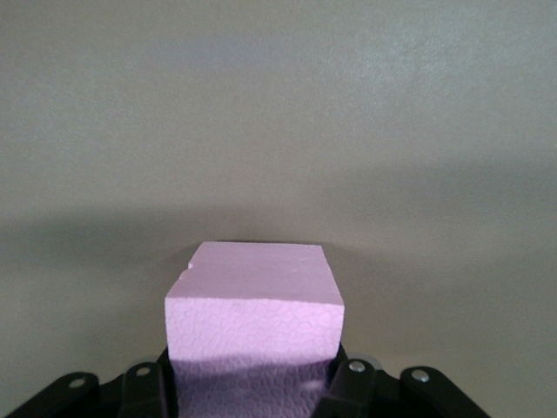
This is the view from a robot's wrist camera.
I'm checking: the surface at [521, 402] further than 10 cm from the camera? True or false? True
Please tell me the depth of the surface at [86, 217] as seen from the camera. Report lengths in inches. Close to 7.0 in.
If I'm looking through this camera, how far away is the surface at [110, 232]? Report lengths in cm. Around 18.0 cm.
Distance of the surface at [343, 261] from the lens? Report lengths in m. Around 0.185 m.
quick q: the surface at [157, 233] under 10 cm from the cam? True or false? False
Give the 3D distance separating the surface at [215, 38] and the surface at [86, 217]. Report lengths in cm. Estimated: 11.4 cm.
